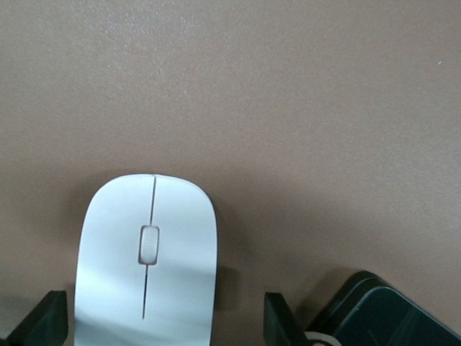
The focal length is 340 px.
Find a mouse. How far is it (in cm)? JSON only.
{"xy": [145, 277], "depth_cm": 14.1}
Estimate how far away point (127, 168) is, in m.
0.151
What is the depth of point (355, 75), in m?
0.147
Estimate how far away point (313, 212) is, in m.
0.156
